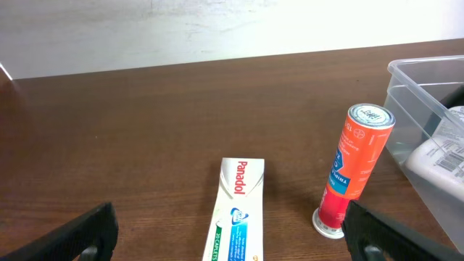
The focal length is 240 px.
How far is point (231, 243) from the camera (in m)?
0.20
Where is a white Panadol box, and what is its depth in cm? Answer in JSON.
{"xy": [234, 240], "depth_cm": 20.4}
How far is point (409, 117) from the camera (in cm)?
25.8
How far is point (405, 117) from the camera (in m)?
0.27
